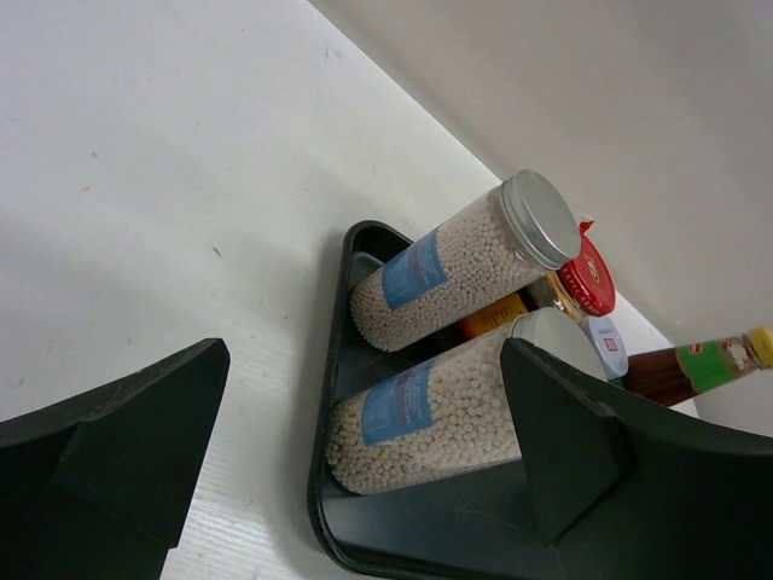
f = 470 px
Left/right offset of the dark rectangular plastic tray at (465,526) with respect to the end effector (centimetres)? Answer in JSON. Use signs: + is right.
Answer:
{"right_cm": 6.6}
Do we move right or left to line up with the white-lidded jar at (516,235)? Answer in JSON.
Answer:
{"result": "right"}
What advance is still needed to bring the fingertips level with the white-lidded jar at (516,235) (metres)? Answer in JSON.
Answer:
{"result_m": 0.099}
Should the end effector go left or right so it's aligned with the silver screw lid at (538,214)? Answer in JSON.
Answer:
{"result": "right"}
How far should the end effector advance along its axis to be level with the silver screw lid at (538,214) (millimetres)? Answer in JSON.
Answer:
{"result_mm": 107}
